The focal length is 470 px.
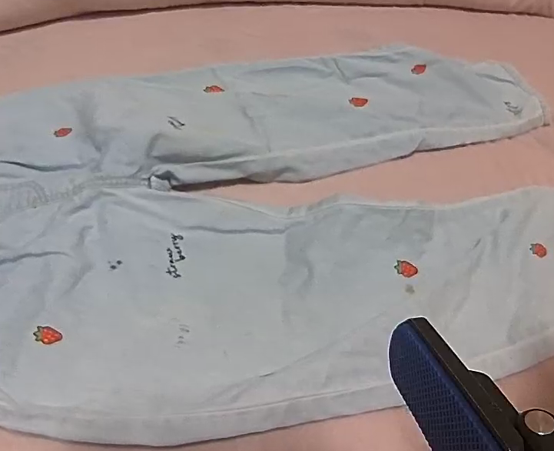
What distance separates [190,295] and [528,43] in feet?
2.00

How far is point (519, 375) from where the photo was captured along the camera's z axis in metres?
0.29

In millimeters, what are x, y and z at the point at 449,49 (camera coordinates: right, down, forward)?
(228, -214, 549)

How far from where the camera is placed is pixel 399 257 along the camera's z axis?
0.34m

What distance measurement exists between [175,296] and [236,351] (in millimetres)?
54

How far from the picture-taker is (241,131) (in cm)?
37.9

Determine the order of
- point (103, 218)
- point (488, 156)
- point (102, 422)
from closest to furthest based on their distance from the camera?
point (102, 422), point (103, 218), point (488, 156)

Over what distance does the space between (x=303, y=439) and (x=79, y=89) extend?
0.35m

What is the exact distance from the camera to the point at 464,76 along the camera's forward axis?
0.48 metres

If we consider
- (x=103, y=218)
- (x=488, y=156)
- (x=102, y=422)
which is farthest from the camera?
(x=488, y=156)

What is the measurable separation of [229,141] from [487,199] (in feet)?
0.74

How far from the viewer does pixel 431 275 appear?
0.33m

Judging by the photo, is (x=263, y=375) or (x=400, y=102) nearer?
(x=263, y=375)

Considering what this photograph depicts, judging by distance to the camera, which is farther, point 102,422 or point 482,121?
point 482,121

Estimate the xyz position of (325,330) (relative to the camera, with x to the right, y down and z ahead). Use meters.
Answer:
(0.032, 0.067, 0.298)

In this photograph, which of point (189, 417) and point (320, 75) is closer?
point (189, 417)

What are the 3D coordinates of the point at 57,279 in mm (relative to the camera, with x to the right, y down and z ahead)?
(-143, 38, 289)

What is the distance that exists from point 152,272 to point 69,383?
0.304 ft

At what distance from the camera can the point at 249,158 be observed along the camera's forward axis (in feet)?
1.19

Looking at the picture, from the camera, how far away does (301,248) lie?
333 mm

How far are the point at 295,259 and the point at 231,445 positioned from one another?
0.13 metres

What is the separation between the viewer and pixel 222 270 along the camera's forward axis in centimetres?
31.7

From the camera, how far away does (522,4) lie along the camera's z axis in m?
0.64
